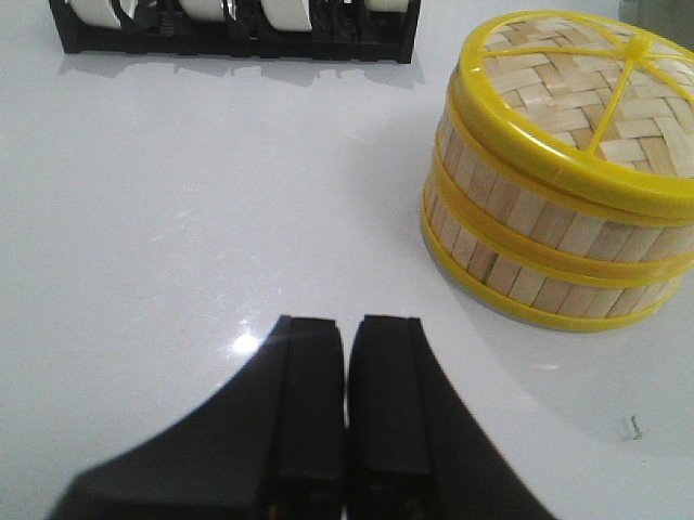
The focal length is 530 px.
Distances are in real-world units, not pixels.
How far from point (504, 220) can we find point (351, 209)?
15.3 cm

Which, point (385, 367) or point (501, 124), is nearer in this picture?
point (385, 367)

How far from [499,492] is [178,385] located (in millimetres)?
311

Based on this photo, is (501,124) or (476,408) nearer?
(501,124)

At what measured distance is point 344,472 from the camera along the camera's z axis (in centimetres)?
7.6

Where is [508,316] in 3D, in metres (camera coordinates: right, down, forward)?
(0.121, 0.061, 0.404)

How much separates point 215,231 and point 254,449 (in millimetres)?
383

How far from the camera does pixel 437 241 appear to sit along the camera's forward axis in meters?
0.431

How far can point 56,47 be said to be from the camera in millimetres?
613

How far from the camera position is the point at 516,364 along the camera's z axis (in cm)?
37.6

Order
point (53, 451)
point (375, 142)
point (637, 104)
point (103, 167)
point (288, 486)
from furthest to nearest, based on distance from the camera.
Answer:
1. point (375, 142)
2. point (103, 167)
3. point (637, 104)
4. point (53, 451)
5. point (288, 486)

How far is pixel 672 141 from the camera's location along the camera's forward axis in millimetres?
318

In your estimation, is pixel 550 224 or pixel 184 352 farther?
pixel 184 352

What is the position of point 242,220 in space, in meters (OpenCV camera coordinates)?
(-0.089, -0.013, 0.451)

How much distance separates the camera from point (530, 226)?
1.136ft

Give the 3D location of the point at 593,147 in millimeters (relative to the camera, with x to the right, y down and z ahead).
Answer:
(142, -51, 309)

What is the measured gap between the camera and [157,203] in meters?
0.455

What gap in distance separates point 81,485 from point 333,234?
15.32 inches

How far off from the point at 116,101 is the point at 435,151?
1.120 feet

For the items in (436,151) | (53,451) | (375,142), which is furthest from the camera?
(375,142)

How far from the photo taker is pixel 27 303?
1.237 feet

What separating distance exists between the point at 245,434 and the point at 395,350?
3.6cm

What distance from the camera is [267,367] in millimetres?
91
